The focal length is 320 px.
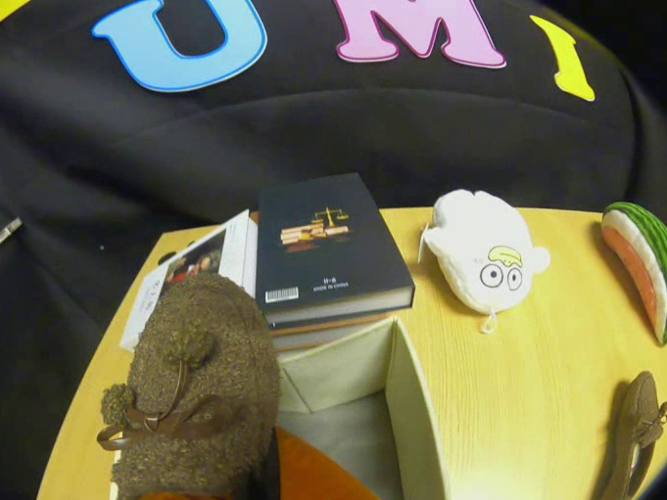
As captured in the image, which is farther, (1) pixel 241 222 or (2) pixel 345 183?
(2) pixel 345 183

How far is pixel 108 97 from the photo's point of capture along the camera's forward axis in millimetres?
477

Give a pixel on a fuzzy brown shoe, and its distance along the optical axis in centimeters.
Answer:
(200, 387), 10.6 centimeters

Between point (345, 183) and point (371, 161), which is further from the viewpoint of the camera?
point (371, 161)

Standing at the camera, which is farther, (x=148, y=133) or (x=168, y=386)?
(x=148, y=133)

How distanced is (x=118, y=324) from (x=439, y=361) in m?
0.577

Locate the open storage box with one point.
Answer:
(409, 406)

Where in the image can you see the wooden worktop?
[536,398]

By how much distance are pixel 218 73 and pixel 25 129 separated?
0.488 metres

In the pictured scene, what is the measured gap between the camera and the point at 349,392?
0.987 ft

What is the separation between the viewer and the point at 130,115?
1.706 feet

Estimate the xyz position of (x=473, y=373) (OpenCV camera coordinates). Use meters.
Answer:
(0.184, 0.163, 0.349)

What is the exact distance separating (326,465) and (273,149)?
0.640m

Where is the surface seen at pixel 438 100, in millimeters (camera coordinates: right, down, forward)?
(230, -356, 568)

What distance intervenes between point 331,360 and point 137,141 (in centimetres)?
63.7

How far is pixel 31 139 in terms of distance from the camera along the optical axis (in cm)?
46.4

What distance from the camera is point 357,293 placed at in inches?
12.69

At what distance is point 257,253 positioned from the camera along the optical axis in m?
0.399

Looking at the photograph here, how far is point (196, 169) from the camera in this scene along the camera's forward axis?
0.630 metres

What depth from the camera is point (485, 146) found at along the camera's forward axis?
0.633 metres
